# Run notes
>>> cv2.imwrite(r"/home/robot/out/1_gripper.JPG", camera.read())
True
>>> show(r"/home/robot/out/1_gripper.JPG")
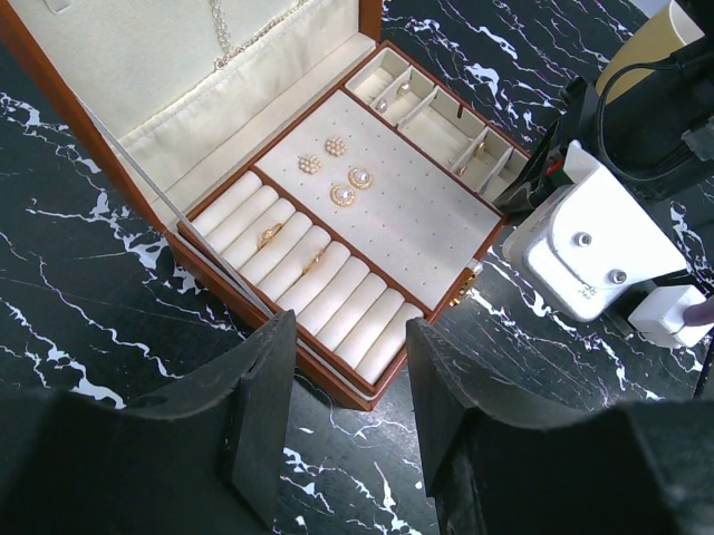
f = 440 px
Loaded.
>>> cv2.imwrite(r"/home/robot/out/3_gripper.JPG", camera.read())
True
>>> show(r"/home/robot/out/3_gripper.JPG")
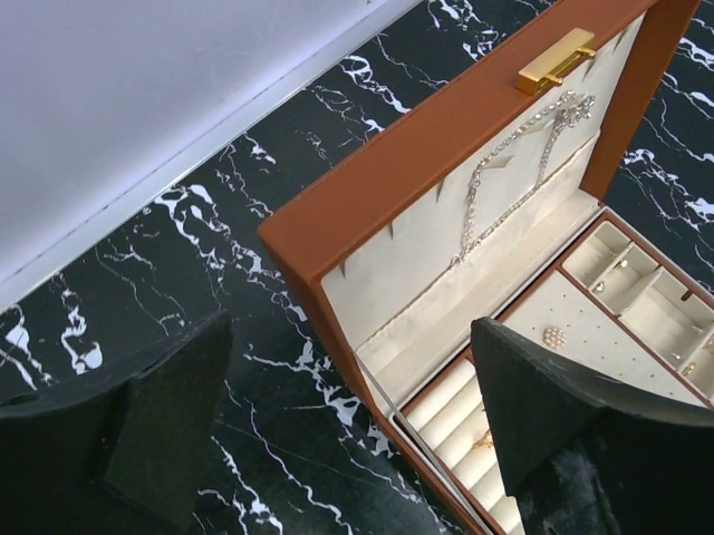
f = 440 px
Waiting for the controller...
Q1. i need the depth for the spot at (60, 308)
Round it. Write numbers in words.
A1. Thirty-four centimetres

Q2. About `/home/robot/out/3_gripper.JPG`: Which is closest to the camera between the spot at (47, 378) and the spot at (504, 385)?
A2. The spot at (504, 385)

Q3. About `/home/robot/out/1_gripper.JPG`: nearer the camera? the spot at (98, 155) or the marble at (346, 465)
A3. The spot at (98, 155)

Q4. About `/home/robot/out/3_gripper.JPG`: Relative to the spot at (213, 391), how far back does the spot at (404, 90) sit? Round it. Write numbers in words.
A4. Twenty-nine centimetres

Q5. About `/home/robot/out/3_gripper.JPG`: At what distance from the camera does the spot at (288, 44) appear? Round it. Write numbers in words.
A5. Forty-one centimetres

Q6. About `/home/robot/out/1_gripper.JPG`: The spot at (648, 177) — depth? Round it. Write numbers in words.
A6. Twenty-one centimetres

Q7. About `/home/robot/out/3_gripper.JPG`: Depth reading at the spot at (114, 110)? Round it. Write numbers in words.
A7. Thirty-two centimetres

